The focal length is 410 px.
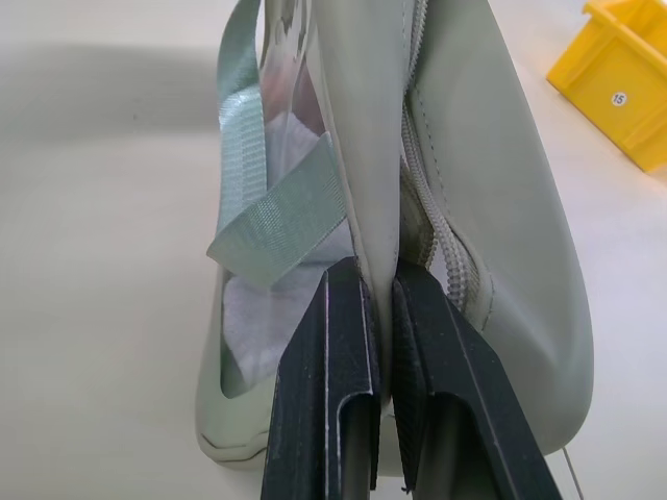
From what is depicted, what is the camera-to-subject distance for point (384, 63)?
9.1 cm

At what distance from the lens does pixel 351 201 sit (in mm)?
80

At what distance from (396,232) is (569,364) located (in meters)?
0.047

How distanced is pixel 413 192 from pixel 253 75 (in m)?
0.144

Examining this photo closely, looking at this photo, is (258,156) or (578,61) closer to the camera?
(258,156)

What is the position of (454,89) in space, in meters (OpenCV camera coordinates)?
(0.034, -0.044, 0.112)

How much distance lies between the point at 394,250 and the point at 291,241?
5.9cm

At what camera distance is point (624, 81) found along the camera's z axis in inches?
15.09

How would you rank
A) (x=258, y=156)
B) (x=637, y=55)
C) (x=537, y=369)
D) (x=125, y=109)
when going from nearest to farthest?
1. (x=537, y=369)
2. (x=258, y=156)
3. (x=125, y=109)
4. (x=637, y=55)

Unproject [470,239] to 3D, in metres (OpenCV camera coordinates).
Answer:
(0.033, -0.002, 0.097)

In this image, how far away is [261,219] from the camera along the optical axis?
13.6 cm

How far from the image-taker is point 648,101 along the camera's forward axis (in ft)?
1.229

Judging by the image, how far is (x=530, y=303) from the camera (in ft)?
0.296

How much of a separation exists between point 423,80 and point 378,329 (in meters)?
0.073

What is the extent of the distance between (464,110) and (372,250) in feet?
0.189

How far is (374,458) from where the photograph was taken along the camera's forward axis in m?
0.064

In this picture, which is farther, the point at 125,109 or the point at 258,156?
the point at 125,109

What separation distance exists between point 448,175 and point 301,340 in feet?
0.206

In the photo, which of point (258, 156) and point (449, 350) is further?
point (258, 156)

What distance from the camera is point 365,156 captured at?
0.268ft

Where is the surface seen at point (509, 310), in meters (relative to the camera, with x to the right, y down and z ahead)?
(0.038, 0.013, 0.087)

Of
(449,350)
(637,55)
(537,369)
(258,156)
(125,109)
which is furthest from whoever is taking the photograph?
(637,55)

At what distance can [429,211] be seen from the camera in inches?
3.79
